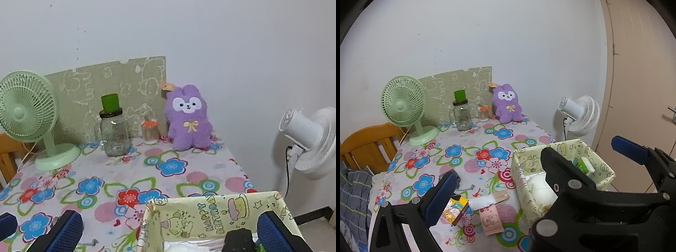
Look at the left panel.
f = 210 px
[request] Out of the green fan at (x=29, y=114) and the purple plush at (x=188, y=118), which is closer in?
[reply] The green fan
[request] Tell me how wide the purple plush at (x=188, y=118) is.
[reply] 5.2 in
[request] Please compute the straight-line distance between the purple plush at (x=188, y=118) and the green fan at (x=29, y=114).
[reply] 18.6 in
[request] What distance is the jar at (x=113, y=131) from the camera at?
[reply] 24.4 in
